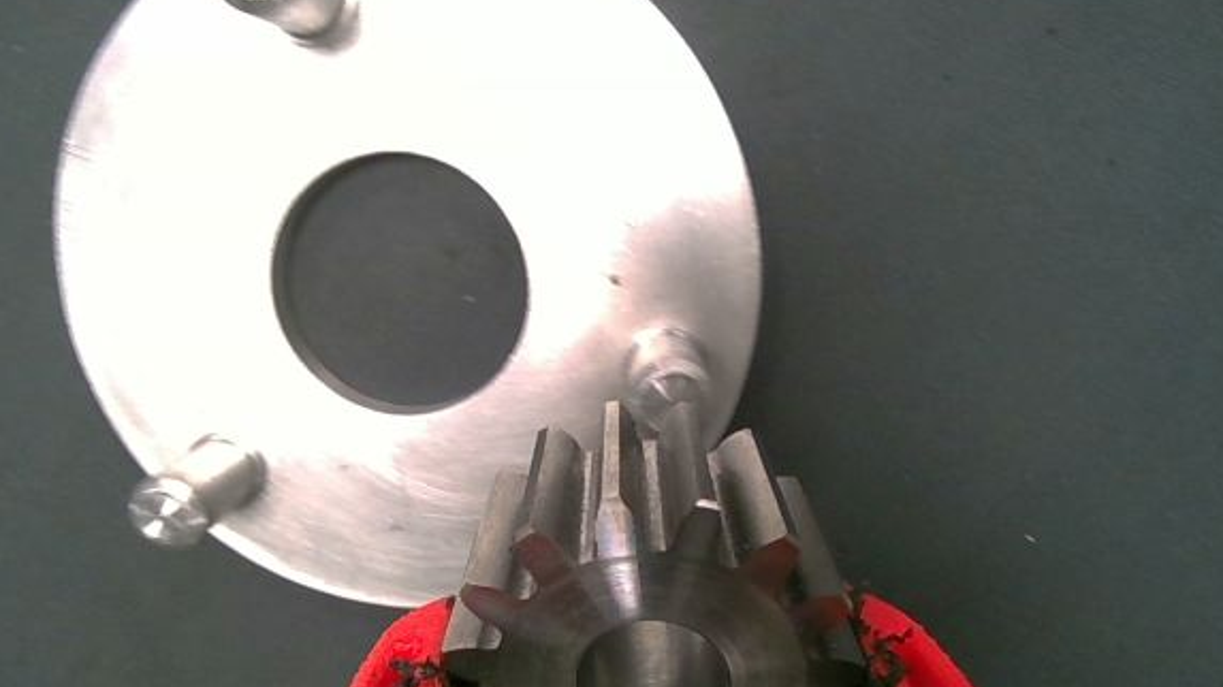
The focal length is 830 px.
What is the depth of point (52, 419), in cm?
17.7
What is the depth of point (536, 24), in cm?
14.4
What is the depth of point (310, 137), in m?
0.15
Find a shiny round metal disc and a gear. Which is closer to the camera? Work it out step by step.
Shiny round metal disc: at (489, 50), depth ≈ 14.5 cm
Gear: at (637, 636), depth ≈ 8.2 cm
Compare the depths: 8.2 < 14.5
Answer: gear
